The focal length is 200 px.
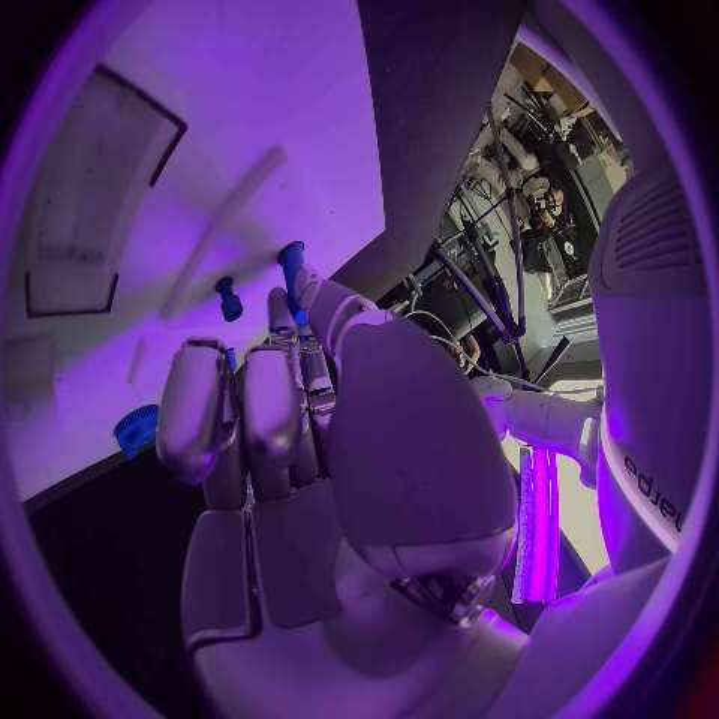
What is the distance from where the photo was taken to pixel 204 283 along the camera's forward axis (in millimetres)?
97

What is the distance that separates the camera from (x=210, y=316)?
12.7 centimetres

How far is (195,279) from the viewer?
89 millimetres

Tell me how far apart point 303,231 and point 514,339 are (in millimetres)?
690

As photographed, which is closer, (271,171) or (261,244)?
(271,171)

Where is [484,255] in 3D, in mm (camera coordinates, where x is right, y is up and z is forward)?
(429, 271, 545)

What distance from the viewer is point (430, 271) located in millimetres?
1249

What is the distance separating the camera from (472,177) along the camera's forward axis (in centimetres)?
199.6

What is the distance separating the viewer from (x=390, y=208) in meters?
0.191

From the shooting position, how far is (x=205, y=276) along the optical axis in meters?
0.094

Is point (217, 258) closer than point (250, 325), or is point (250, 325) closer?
point (217, 258)

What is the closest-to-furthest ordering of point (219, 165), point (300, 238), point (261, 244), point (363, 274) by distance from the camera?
point (219, 165) → point (261, 244) → point (300, 238) → point (363, 274)

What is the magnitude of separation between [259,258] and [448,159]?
20.4 centimetres

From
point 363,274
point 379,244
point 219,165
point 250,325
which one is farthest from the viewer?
point 363,274

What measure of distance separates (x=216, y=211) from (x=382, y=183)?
0.131 m

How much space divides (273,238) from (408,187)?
146mm

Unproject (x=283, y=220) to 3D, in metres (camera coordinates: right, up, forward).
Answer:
(-0.043, 0.067, 0.107)

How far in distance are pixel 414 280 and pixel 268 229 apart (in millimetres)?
1246

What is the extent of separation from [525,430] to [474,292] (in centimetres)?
36.3

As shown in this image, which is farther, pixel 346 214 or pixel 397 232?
pixel 397 232

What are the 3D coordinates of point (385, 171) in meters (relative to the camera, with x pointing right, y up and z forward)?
(0.025, 0.119, 0.133)

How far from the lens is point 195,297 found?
0.100 m

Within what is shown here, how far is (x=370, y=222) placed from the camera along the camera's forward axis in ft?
0.612
